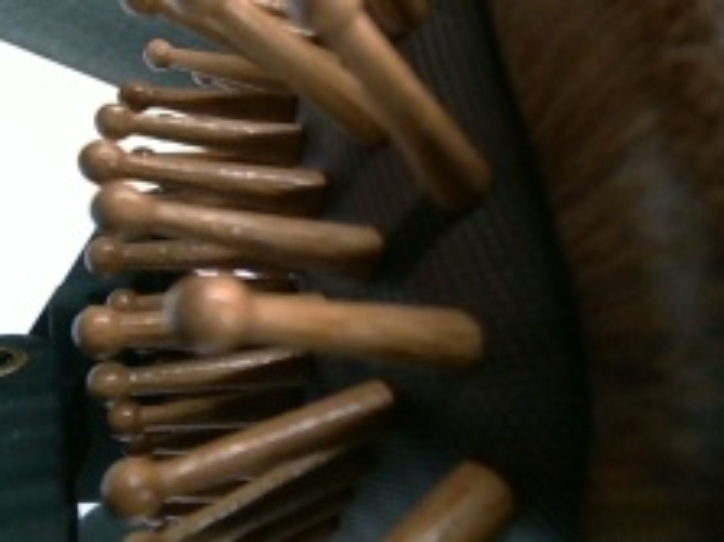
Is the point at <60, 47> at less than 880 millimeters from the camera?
no
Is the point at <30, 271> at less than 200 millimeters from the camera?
no
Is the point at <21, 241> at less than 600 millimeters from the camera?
yes
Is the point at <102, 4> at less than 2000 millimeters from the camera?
yes
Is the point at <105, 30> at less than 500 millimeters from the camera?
no
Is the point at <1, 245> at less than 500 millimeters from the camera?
yes
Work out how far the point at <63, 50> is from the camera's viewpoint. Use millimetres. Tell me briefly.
1157 millimeters.
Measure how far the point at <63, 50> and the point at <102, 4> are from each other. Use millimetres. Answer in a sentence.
My estimate is 171 millimeters.
